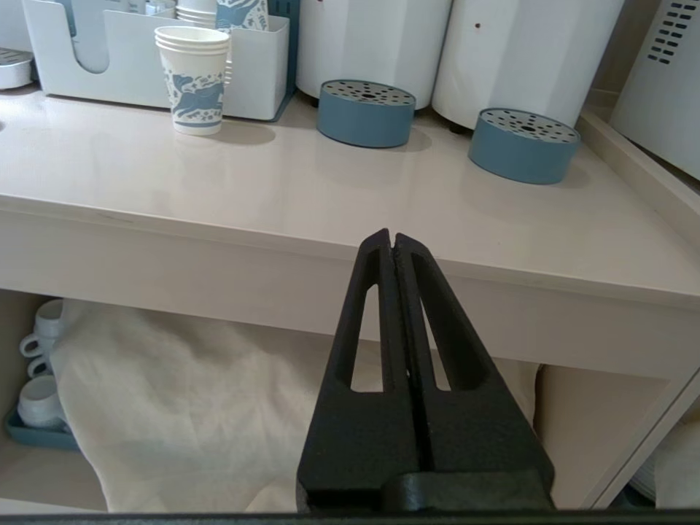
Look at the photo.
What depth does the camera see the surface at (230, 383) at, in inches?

26 in, roughly.

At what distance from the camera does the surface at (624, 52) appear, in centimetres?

About 82 cm.

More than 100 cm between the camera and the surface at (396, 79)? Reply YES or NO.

NO

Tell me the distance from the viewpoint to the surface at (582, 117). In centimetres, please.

73 cm.

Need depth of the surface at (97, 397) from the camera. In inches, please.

I'd estimate 26 in.

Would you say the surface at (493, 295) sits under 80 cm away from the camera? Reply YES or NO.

YES

